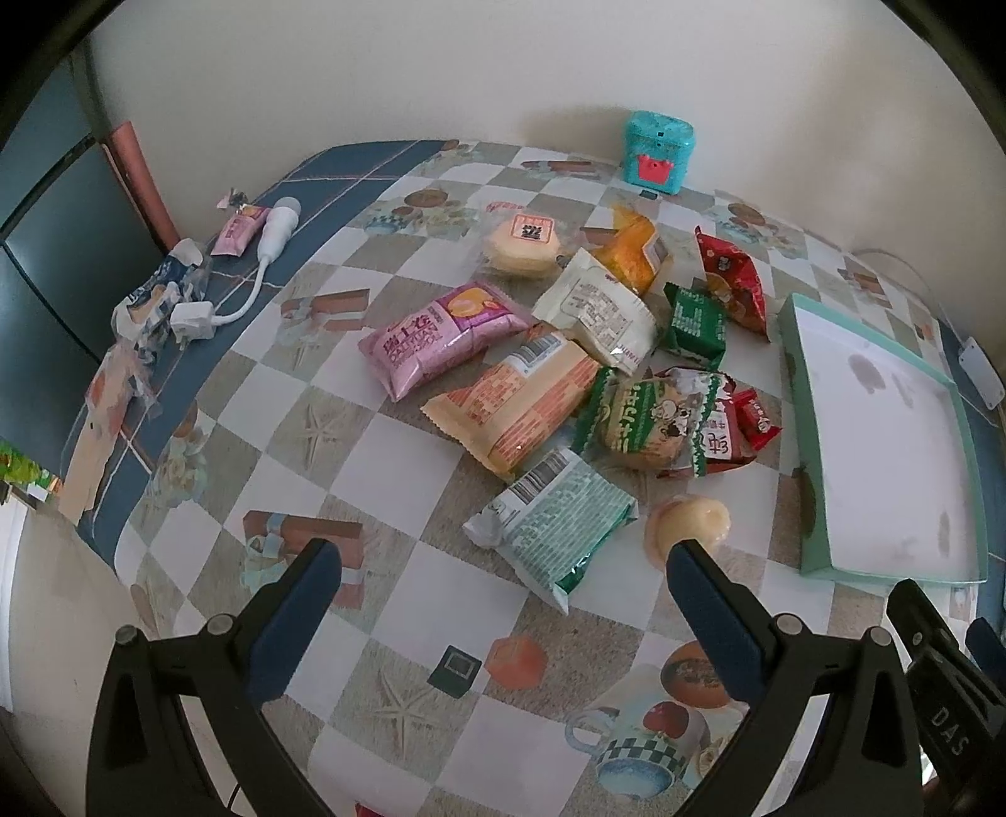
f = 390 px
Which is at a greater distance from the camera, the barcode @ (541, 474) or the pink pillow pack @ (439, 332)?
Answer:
The pink pillow pack
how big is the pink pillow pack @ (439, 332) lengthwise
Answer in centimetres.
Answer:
10.0 cm
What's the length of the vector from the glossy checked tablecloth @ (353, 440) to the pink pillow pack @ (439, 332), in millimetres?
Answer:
88 mm
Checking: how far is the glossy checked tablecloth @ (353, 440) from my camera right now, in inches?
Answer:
9.3 in
